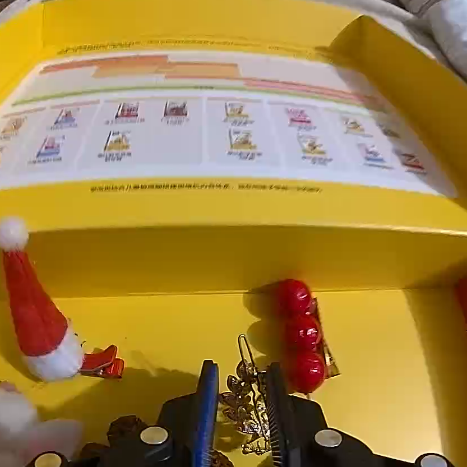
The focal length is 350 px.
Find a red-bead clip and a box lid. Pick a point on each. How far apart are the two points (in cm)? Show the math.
Red-bead clip: at (302, 335), depth: about 15.0 cm
Box lid: at (190, 144), depth: about 15.5 cm
Difference across the image: about 10.3 cm
Depth difference = 15.5 - 15.0 = 0.5 cm
Straight-line distance = sqrt(difference across the image^2 + depth difference^2) = sqrt(10.3^2 + 0.5^2) = 10.3 cm
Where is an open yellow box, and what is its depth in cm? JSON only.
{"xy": [403, 346], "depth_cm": 17.1}
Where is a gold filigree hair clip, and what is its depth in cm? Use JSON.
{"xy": [246, 414], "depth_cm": 13.5}
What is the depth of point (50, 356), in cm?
12.7
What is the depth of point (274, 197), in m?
0.141
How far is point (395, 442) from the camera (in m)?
0.146
